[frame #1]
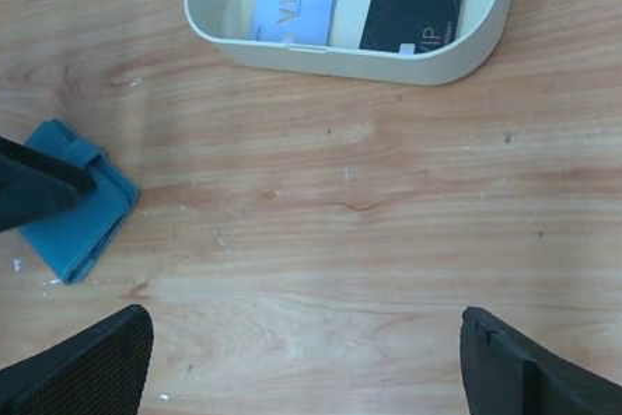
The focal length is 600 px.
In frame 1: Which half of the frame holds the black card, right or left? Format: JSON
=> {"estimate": "right"}
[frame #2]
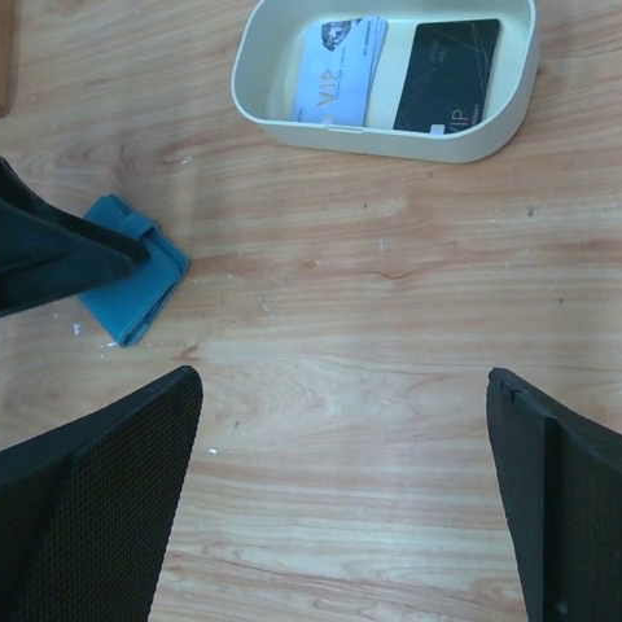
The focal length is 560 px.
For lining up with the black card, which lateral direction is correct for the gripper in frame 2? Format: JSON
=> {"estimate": "right"}
